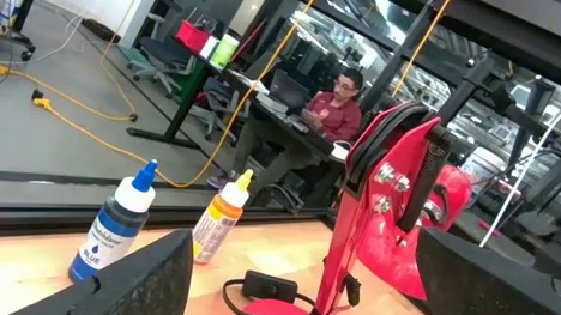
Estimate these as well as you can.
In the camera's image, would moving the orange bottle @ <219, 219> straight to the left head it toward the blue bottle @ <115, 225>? Yes.
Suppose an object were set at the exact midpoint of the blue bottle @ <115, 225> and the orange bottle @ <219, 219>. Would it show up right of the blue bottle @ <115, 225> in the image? Yes.
